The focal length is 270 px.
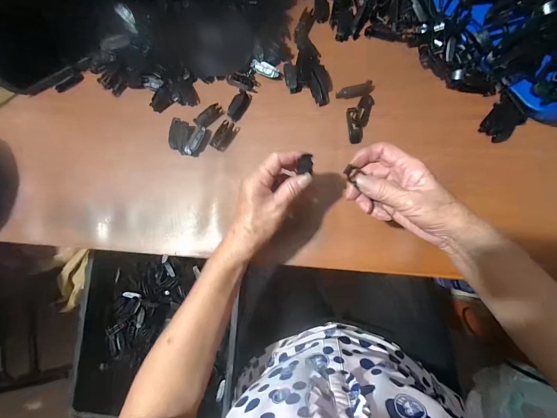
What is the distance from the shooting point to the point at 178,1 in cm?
41.2

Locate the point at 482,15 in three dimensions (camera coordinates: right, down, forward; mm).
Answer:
(292, -276, 392)

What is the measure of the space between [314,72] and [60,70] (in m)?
0.455

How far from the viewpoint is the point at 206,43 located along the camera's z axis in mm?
434

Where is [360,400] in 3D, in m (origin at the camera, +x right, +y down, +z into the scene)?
(0.081, 0.188, 0.269)

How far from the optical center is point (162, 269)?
2.645ft

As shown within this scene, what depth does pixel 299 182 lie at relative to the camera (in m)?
0.310

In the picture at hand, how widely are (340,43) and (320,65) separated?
0.172 ft

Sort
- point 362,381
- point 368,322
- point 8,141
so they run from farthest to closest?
point 368,322, point 8,141, point 362,381

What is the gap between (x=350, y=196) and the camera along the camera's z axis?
11.83 inches

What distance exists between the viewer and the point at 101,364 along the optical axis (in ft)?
2.495

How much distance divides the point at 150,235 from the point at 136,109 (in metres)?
0.219

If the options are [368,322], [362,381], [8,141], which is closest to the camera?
[362,381]

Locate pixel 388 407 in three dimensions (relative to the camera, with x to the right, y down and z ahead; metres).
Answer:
(0.108, 0.196, 0.270)

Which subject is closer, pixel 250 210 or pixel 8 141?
pixel 250 210

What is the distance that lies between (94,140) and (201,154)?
19.6 centimetres

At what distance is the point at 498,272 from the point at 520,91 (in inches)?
11.15

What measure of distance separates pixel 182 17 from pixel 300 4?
193mm

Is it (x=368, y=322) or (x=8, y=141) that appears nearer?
(x=8, y=141)

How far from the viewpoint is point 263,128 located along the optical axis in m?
0.439

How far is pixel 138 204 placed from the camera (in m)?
0.443

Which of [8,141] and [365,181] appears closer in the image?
[365,181]

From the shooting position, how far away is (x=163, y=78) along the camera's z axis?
17.38 inches
